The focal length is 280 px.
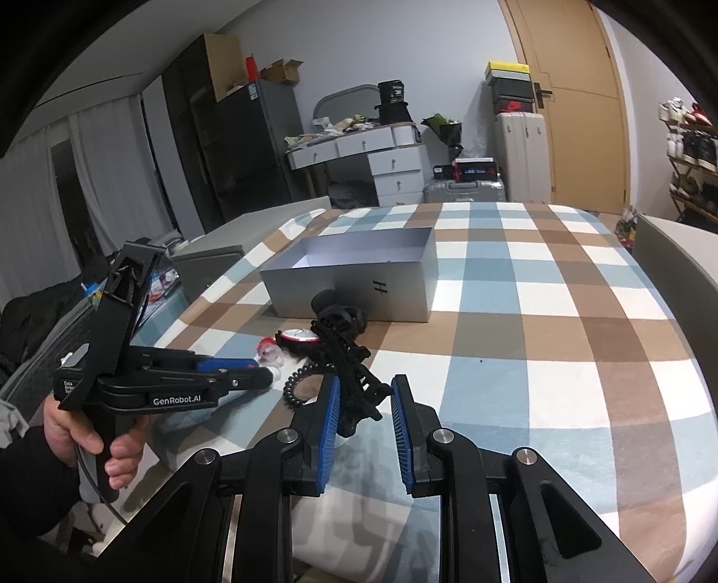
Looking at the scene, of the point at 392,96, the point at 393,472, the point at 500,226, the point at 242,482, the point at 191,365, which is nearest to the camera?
the point at 242,482

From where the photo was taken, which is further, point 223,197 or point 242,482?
point 223,197

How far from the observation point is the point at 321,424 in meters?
0.079

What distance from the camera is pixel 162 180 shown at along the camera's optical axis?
87.34 inches

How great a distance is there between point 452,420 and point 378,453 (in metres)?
0.052

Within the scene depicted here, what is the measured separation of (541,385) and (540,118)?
167.7 centimetres

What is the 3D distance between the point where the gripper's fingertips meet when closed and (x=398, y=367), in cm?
9.3

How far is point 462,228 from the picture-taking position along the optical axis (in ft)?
1.472

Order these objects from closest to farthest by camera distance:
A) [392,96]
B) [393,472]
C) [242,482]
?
[242,482]
[393,472]
[392,96]

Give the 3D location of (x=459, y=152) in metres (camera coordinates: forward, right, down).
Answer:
(1.618, 0.650, -1.105)

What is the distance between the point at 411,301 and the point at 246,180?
229.7cm

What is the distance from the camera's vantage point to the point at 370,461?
15.4 centimetres

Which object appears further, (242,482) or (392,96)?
(392,96)

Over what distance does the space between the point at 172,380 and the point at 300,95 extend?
257.1 centimetres

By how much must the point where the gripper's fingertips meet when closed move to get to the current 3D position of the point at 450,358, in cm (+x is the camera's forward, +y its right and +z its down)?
(8.3, 6.6, 0.2)

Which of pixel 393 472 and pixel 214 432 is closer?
pixel 393 472

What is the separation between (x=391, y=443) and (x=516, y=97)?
1.879 meters

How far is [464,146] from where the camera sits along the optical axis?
67.47 inches

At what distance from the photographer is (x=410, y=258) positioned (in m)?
0.324

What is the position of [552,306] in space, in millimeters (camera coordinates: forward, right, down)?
(231, 185, -5)

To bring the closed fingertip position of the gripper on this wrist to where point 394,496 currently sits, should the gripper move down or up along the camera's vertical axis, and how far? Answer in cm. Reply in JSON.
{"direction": "down", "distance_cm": 6.8}

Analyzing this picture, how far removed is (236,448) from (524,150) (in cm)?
176.5

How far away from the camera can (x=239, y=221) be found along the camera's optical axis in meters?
0.806

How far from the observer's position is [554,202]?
1679 mm

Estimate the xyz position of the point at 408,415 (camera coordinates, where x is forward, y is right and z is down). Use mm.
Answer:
(84, 13, 33)

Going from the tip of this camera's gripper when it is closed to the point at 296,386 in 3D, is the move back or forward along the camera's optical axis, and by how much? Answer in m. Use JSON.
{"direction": "forward", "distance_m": 0.092}

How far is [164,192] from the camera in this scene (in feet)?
7.506
